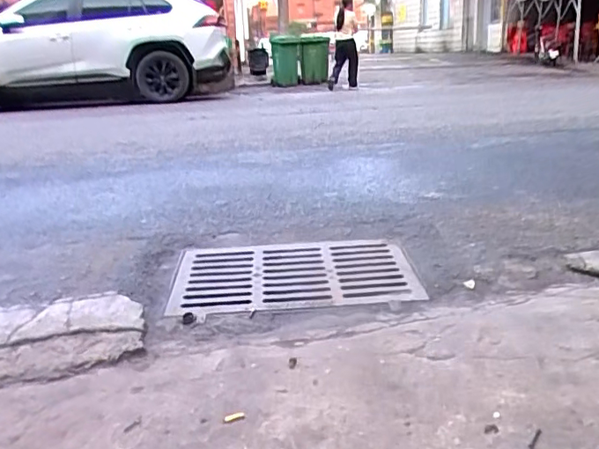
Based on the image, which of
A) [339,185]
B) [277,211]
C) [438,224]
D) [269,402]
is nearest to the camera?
[269,402]

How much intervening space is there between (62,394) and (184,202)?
145.4cm

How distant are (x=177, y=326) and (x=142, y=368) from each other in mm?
239

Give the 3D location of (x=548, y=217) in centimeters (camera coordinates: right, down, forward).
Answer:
(88.6, -2.7, 188.3)

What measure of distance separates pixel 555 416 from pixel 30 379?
0.991 meters

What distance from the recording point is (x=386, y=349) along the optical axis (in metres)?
1.113

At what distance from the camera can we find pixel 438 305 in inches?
55.42

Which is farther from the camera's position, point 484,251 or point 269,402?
point 484,251

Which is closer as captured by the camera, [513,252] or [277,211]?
[513,252]

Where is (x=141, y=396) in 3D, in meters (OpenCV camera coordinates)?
(-0.297, 0.323, 0.993)

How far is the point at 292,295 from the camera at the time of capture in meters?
1.554

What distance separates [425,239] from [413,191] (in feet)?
1.724

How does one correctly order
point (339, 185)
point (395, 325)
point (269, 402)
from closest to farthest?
point (269, 402)
point (395, 325)
point (339, 185)

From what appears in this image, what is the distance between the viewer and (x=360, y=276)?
63.06 inches

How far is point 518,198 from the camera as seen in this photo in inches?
84.11

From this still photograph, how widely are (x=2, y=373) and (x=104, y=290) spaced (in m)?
0.459

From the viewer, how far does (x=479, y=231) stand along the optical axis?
1831 millimetres

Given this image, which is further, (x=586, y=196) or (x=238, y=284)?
(x=586, y=196)

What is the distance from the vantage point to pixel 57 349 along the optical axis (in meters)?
1.209

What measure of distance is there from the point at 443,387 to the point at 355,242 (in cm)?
92.0

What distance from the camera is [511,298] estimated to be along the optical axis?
1402mm

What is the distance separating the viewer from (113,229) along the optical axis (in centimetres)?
210.8

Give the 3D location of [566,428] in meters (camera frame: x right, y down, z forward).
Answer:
(0.397, 0.303, 0.785)
